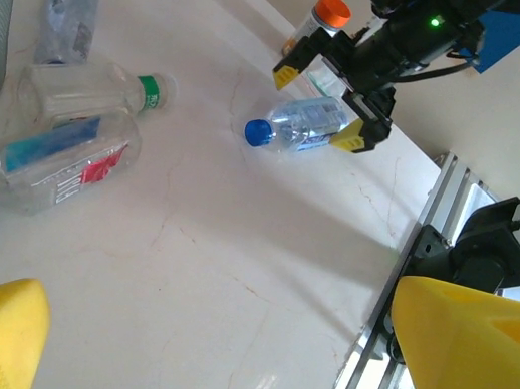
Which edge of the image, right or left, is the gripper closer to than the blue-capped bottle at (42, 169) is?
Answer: right
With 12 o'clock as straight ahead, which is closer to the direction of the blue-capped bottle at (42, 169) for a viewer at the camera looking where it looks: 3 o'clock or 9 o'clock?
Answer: 9 o'clock
